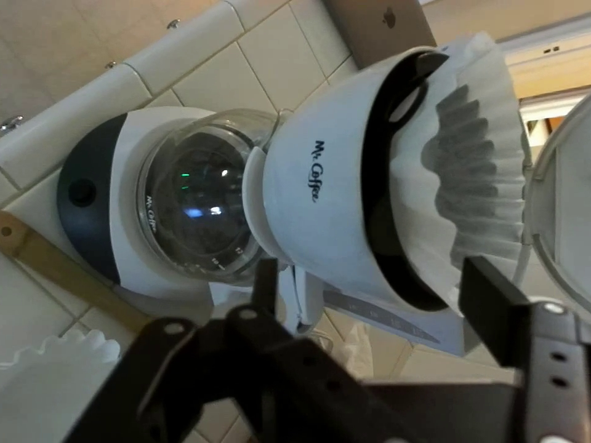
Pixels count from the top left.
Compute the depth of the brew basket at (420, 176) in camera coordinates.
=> 20.9cm
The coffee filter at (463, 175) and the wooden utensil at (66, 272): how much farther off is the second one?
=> 9.3cm
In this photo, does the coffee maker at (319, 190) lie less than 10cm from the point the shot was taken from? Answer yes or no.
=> No
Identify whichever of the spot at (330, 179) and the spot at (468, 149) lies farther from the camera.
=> The spot at (468, 149)
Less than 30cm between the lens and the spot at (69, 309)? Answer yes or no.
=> No
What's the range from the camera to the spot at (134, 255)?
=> 39.7cm
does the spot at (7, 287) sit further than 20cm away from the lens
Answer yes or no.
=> Yes
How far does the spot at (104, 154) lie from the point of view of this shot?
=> 38.5cm
